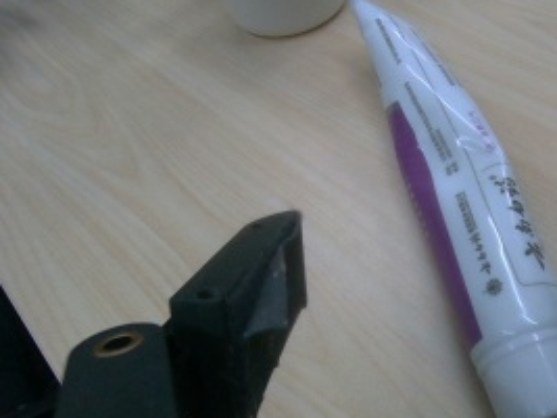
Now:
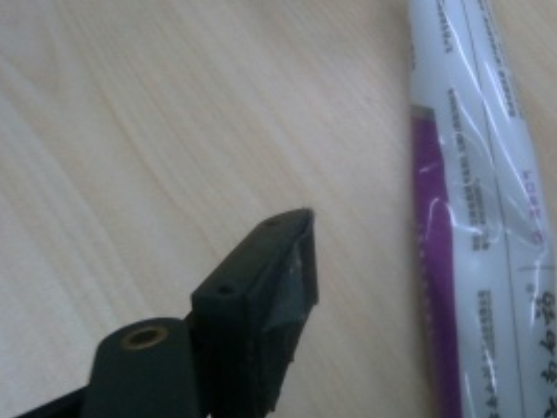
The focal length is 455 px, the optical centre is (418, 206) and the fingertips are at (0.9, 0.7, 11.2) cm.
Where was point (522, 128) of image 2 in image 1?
[462, 91]
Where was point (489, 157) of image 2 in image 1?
[440, 111]
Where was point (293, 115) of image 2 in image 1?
[304, 150]
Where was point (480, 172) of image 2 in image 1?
[438, 123]
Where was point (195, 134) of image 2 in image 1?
[235, 178]
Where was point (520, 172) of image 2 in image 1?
[464, 114]
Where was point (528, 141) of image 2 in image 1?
[469, 97]
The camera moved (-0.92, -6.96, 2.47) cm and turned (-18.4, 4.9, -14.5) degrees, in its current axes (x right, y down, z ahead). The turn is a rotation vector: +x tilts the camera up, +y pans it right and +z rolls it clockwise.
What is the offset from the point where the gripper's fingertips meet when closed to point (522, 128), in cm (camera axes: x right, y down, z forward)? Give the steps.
Same point in image 1: (462, 91)
Lens distortion: small
With the camera's turn undone = (462, 91) rotated by (18.4, -4.9, 14.5) degrees = (478, -69)
Disparity in y = -69 - 128 = -197 px
Pixels from centre = -69 - 206 = -275 px
Depth = (focal length * move down - pixels from centre * move ahead) / disparity = (455 * (-6.96) - (-275) * 2.47) / (-197) = (-3166.8 - (-679.25)) / (-197) = -2487.55 / (-197) = 12.6 cm
Right of the camera = (x - centre x) * depth / focal length = (522 - 418) * 12.6 / 455 = 2.9 cm
Down from the camera = (y - centre y) * depth / focal length = (128 - 206) * 12.6 / 455 = -2.2 cm
Offset = (right, down, depth) - fingertips = (2.9, -2.2, 12.6) - (0.9, 0.7, 11.2) = (2.0, -2.9, 1.4) cm
Between the fingers? no
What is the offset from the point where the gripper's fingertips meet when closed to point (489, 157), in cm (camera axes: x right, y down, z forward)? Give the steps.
Same point in image 1: (440, 111)
Lens distortion: small
With the camera's turn undone = (440, 111) rotated by (18.4, -4.9, 14.5) degrees = (448, -51)
Disparity in y = -51 - 157 = -208 px
Pixels from centre = -51 - 206 = -257 px
Depth = (focal length * move down - pixels from centre * move ahead) / disparity = (455 * (-6.96) - (-257) * 2.47) / (-208) = (-3166.8 - (-634.79)) / (-208) = -2532.01 / (-208) = 12.2 cm
Right of the camera = (x - centre x) * depth / focal length = (489 - 418) * 12.2 / 455 = 1.9 cm
Down from the camera = (y - centre y) * depth / focal length = (157 - 206) * 12.2 / 455 = -1.3 cm
Offset = (right, down, depth) - fingertips = (1.9, -1.3, 12.2) - (0.9, 0.7, 11.2) = (1.0, -2.0, 1.0) cm
Between the fingers? no
